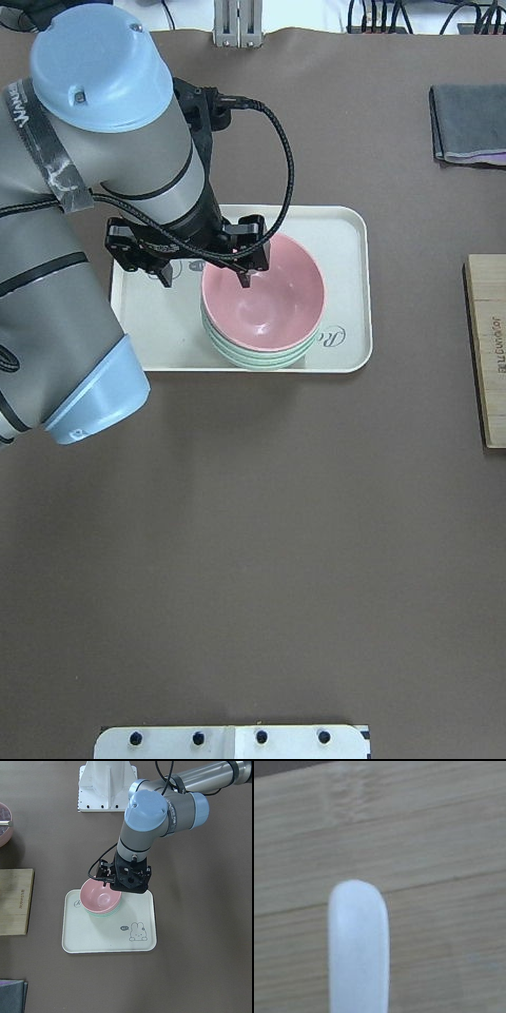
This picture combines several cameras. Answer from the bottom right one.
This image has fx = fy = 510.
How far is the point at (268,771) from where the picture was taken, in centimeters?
16.5 cm.
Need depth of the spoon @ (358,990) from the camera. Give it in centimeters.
14.8 cm.
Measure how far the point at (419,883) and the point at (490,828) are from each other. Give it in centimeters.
2.6 cm.
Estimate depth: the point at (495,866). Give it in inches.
6.2 in.
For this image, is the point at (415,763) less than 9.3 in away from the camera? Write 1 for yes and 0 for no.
1
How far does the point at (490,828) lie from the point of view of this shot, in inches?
6.2 in.
